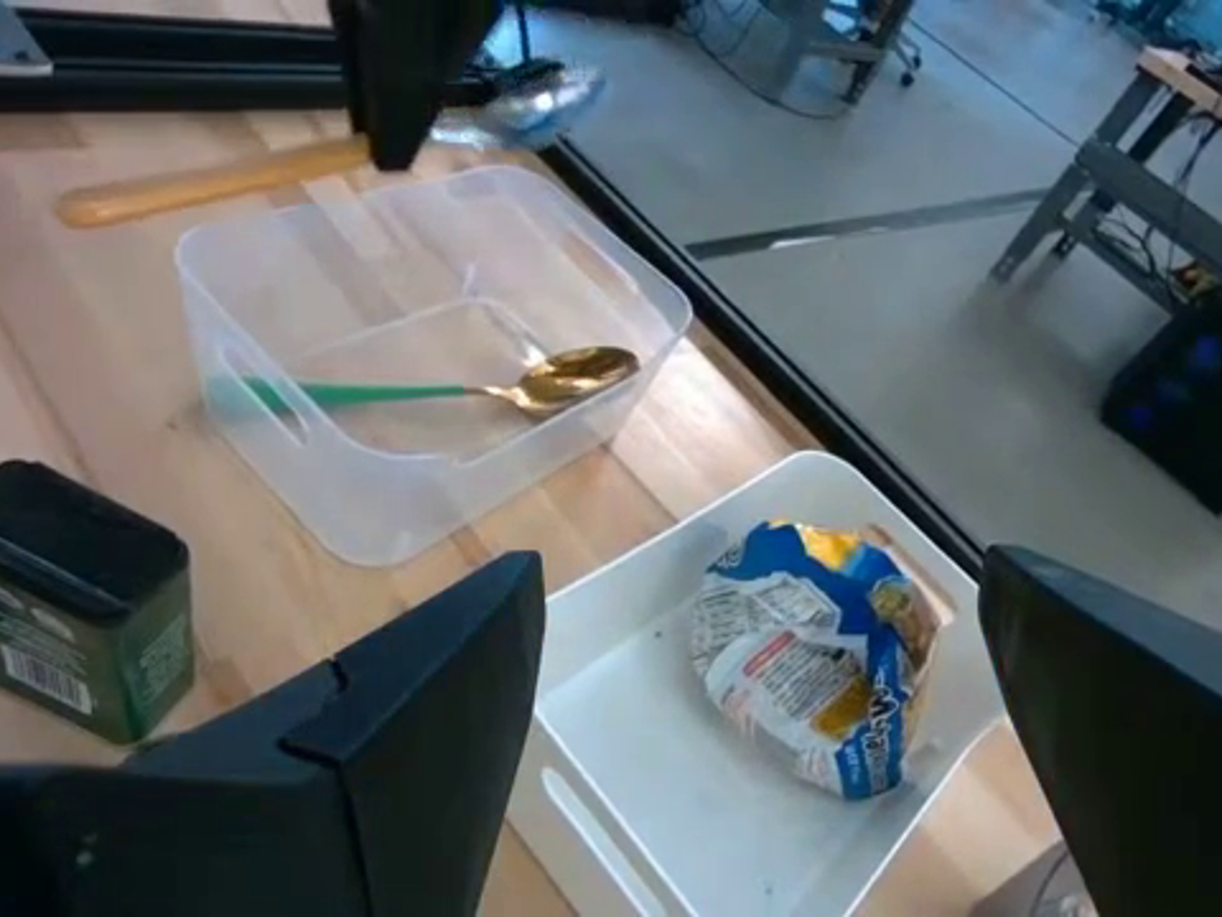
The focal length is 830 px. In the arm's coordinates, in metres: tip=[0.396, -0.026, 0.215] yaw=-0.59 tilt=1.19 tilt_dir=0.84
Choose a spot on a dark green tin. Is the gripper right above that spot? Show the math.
Dark green tin: at (57, 612)
Going straight down, the gripper lands: below the image
Offset right in the image ~ -0.145 m
Offset up in the image ~ 0.064 m
Image right, in the arm's axes = (cos(yaw), sin(yaw)) = (cos(-0.59), sin(-0.59)) = (0.831, -0.556)
Image up, in the arm's axes = (-sin(yaw), cos(yaw)) = (0.556, 0.831)
Move = offset right * image right + offset up * image up = -0.145 * (0.831, -0.556) + 0.064 * (0.556, 0.831) = (-0.085, 0.134) m
Goal = tip + move = (0.396, -0.026) + (-0.085, 0.134) = (0.311, 0.108) m
Distance to move = sqrt((-0.085)**2 + 0.134**2) = 0.159 m
Lined up (within 0.02 m)? 0.159 >= 0.02, so no
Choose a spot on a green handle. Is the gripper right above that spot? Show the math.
Green handle: at (441, 385)
Going straight down, the gripper lands: below the image
Offset right in the image ~ -0.080 m
Offset up in the image ~ 0.269 m
Image right, in the arm's axes = (cos(yaw), sin(yaw)) = (cos(-0.59), sin(-0.59)) = (0.831, -0.556)
Image up, in the arm's axes = (-sin(yaw), cos(yaw)) = (0.556, 0.831)
Move = offset right * image right + offset up * image up = -0.080 * (0.831, -0.556) + 0.269 * (0.556, 0.831) = (0.083, 0.268) m
Goal = tip + move = (0.396, -0.026) + (0.083, 0.268) = (0.479, 0.242) m
Distance to move = sqrt(0.083**2 + 0.268**2) = 0.281 m
Lined up (within 0.02 m)? 0.281 >= 0.02, so no
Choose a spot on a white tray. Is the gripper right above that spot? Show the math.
White tray: at (658, 635)
Going straight down, the gripper lands: below the image
Offset right in the image ~ 0.044 m
Offset up in the image ~ 0.147 m
Image right, in the arm's axes = (cos(yaw), sin(yaw)) = (cos(-0.59), sin(-0.59)) = (0.831, -0.556)
Image up, in the arm's axes = (-sin(yaw), cos(yaw)) = (0.556, 0.831)
Move = offset right * image right + offset up * image up = 0.044 * (0.831, -0.556) + 0.147 * (0.556, 0.831) = (0.118, 0.098) m
Goal = tip + move = (0.396, -0.026) + (0.118, 0.098) = (0.514, 0.072) m
Distance to move = sqrt(0.118**2 + 0.098**2) = 0.153 m
Lined up (within 0.02 m)? 0.153 >= 0.02, so no
